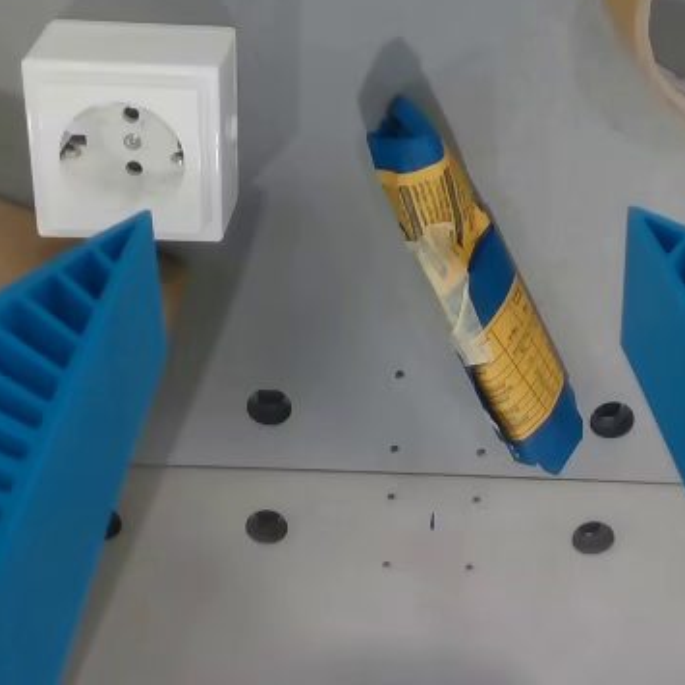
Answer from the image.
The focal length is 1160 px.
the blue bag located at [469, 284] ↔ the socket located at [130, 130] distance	5.1 inches
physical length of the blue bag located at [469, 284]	6.2 inches
